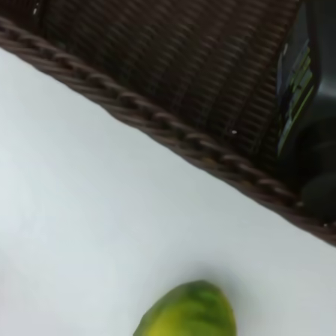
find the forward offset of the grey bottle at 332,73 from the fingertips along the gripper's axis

0.106m.

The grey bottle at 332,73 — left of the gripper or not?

no

